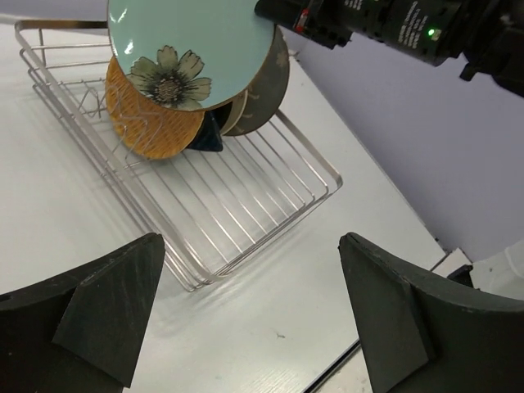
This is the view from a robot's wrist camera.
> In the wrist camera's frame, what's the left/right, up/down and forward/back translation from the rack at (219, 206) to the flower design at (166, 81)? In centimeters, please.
4.2 left, then 14.9 up, then 14.0 back
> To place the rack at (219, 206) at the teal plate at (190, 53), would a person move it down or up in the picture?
up
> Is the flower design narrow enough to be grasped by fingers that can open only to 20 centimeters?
yes
